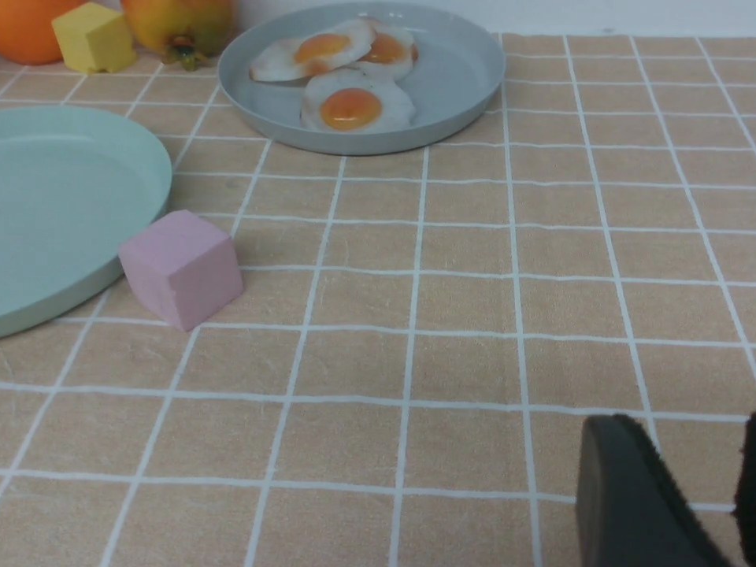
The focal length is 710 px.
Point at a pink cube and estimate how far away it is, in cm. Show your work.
Pixel: (179, 261)
Endpoints: (153, 223), (213, 312)
Size in the image = √((213 - 153)² + (312 - 223)²) = 107 px
Real size ≈ 4.7 cm
Distance = focal length · real size / size in the image = 710 · 4.7 / 107 = 31.2 cm
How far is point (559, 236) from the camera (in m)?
0.362
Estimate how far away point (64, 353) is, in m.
0.308
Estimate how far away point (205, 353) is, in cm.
30.8
